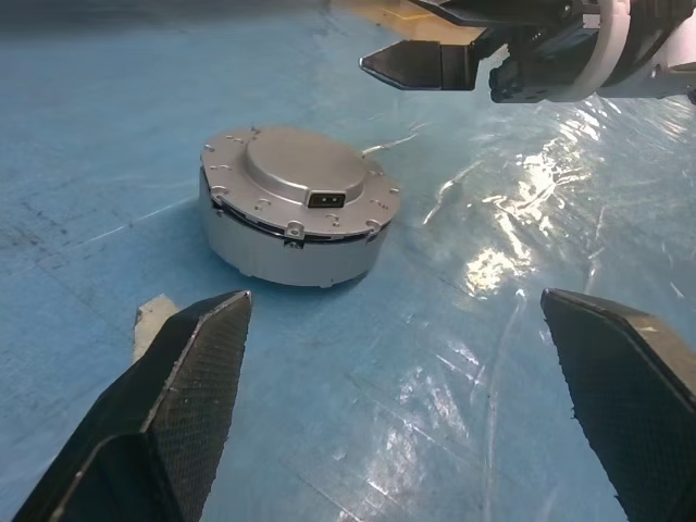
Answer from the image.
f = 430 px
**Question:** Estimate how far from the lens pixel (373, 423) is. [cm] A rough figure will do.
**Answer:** 16 centimetres.

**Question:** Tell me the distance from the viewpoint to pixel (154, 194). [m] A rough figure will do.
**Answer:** 0.23 metres.

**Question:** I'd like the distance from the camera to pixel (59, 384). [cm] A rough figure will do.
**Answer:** 14 centimetres.

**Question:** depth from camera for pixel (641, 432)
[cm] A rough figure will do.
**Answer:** 7 centimetres.

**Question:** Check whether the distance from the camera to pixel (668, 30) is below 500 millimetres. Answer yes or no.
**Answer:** Yes.

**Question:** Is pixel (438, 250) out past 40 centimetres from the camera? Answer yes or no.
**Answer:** No.

